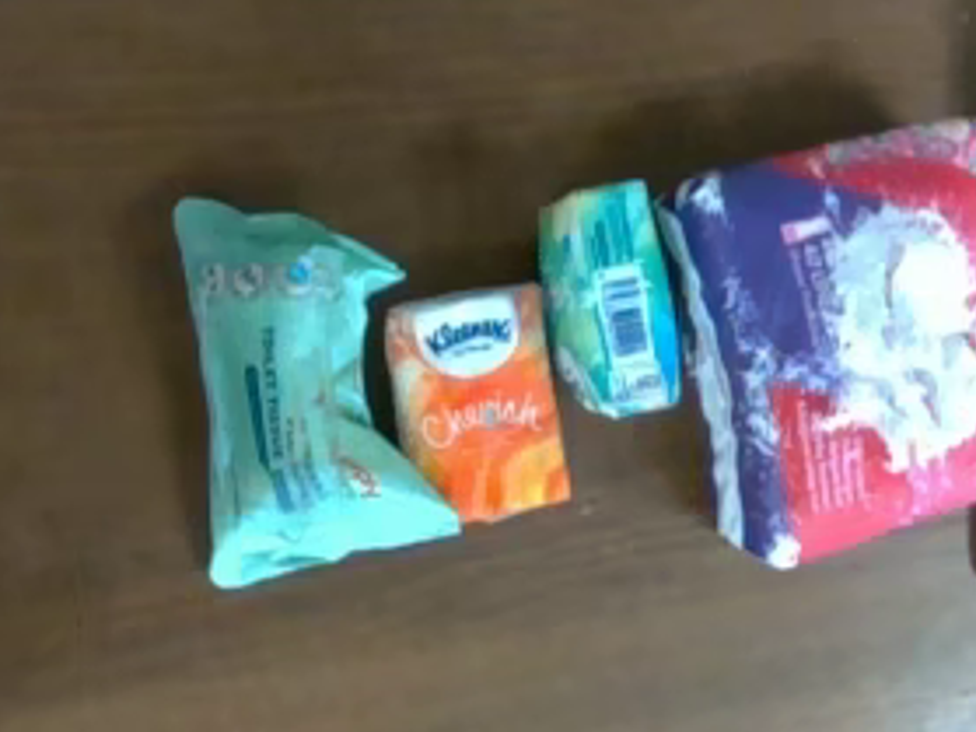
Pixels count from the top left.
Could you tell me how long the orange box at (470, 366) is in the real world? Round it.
8 centimetres

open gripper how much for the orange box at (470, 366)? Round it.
5 centimetres

